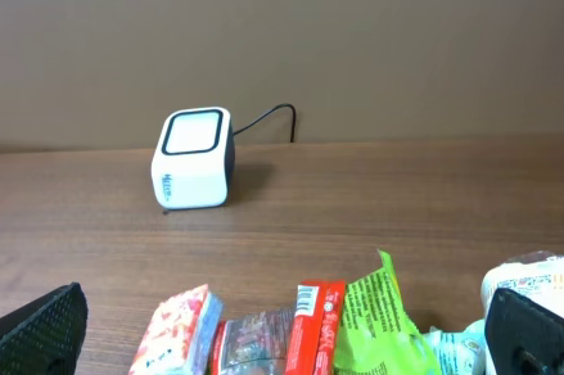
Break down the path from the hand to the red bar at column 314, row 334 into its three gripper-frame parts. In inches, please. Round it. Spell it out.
one inch to the right, six inches down, five inches forward
